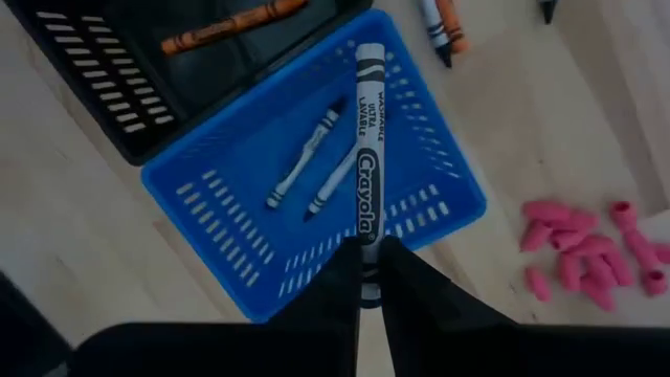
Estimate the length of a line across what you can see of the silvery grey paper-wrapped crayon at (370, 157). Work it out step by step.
Physical span ≈ 7.5 cm
Edge pixels: (370, 43), (370, 308)
Span in the image = 308 − 43 = 265 px
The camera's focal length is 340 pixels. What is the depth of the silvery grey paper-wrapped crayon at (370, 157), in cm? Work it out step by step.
Distance = focal length × physical span ÷ span in the image = 340 × 7.5 ÷ 265 = 9.6 cm
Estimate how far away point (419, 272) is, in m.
0.077
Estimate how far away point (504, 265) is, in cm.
23.8
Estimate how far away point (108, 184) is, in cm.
24.8
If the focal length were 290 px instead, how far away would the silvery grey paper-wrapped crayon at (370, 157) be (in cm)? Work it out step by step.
Distance = focal length × physical span ÷ span in the image = 290 × 7.5 ÷ 265 = 8.2 cm
